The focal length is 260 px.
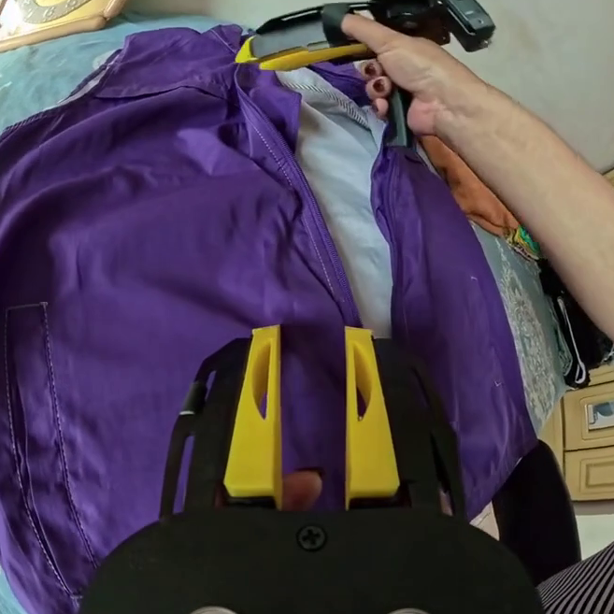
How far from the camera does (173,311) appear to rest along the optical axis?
0.142 metres

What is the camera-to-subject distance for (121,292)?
135mm

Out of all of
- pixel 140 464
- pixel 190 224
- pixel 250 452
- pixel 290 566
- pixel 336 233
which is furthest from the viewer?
pixel 336 233

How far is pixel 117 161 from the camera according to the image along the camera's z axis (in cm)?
16.8

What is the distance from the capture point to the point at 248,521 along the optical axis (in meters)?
0.044

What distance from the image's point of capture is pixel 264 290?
6.79 inches

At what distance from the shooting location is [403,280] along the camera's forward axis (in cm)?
23.1

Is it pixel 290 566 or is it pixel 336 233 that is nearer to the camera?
pixel 290 566

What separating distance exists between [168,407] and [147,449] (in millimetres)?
26

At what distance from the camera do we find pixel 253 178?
20.3 centimetres

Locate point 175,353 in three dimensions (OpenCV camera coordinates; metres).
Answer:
(-0.074, 0.025, 0.135)

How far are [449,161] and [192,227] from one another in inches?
22.21

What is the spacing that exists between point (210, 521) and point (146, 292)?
13.4 cm

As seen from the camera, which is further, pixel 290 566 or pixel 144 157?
pixel 144 157

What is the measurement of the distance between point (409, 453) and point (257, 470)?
0.144 feet

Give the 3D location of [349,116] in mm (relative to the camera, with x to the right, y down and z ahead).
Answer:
(58, -276, 325)

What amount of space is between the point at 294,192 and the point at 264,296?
10.0 centimetres

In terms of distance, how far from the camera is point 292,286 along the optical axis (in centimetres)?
18.2

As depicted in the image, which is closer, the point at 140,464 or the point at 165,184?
the point at 140,464

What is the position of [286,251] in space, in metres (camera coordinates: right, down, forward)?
(-0.015, -0.041, 0.193)

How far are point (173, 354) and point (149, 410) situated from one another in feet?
0.111

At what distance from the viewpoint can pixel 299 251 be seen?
19.9 centimetres

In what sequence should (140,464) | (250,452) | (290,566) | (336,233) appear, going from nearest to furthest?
(290,566)
(250,452)
(140,464)
(336,233)
